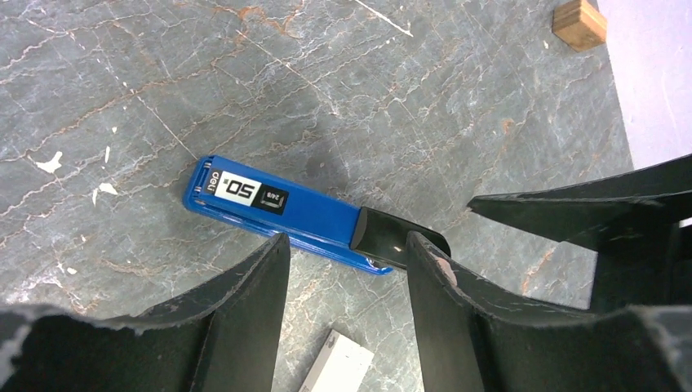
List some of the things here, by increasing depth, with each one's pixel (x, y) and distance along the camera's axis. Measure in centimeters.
- blue stapler: [370, 240]; 19.0 cm
- white rectangular block: [342, 363]; 22.6 cm
- wooden block: [577, 23]; 37.8 cm

